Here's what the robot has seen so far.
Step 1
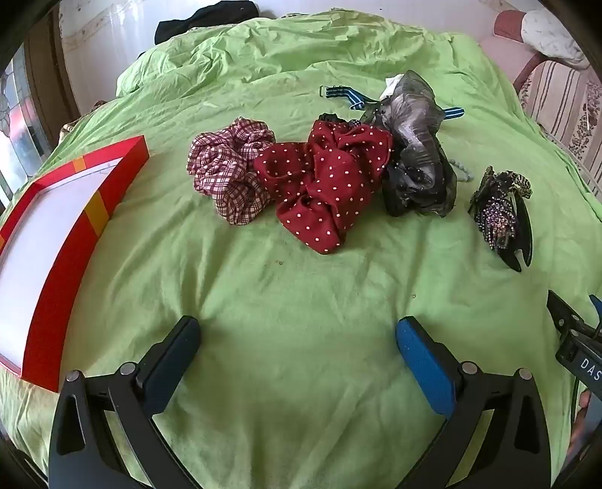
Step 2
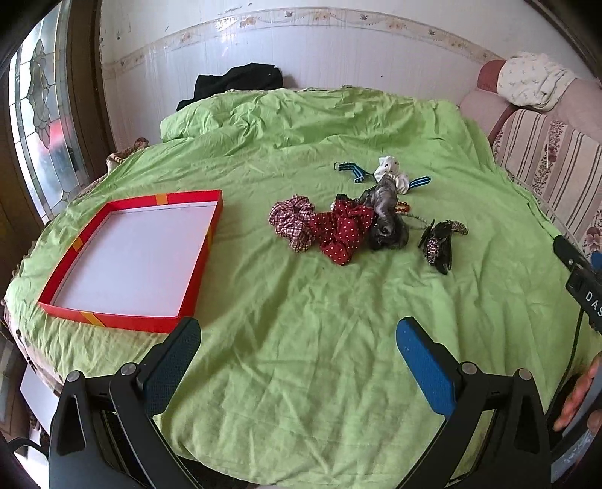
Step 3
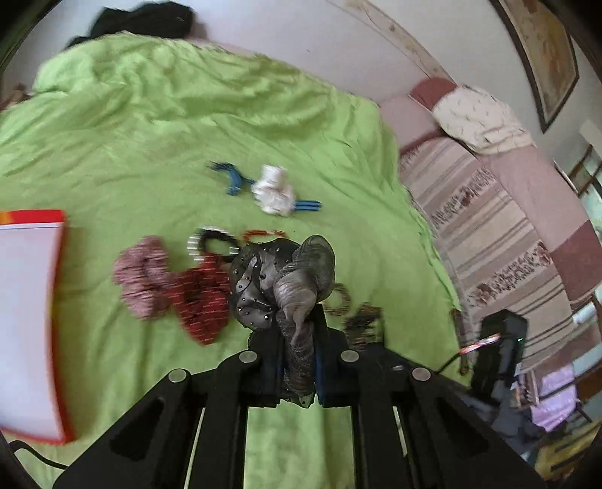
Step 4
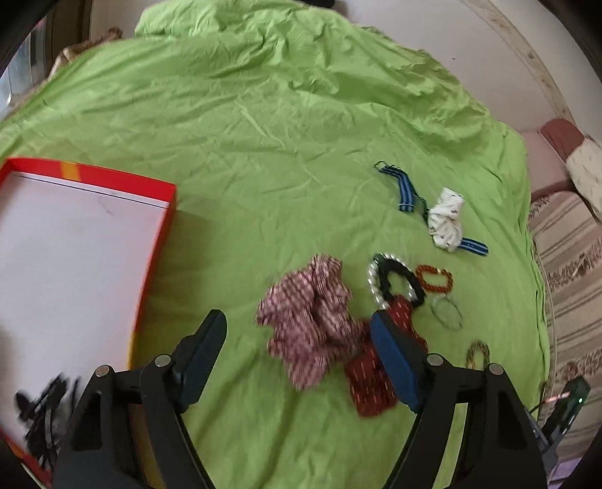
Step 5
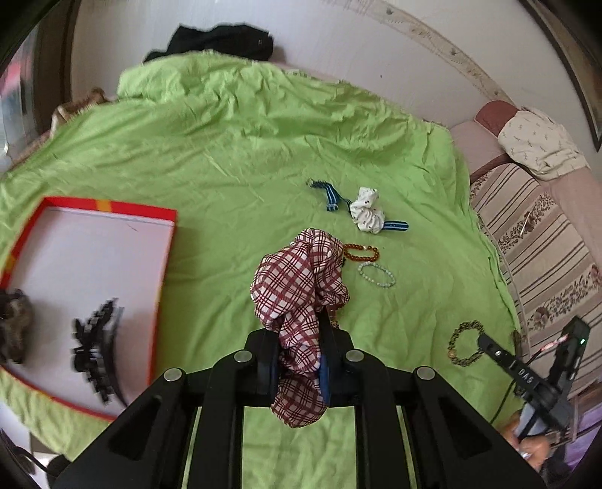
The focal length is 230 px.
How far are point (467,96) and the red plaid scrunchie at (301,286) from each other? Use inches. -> 44.0
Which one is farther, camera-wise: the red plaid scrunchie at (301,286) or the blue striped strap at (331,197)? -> blue striped strap
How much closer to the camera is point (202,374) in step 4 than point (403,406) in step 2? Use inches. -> 2.9
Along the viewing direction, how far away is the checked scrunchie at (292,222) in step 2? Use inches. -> 11.7
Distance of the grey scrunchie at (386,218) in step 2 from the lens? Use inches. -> 10.6
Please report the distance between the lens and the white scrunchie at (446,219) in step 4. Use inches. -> 10.3
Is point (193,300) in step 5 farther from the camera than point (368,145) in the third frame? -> nope
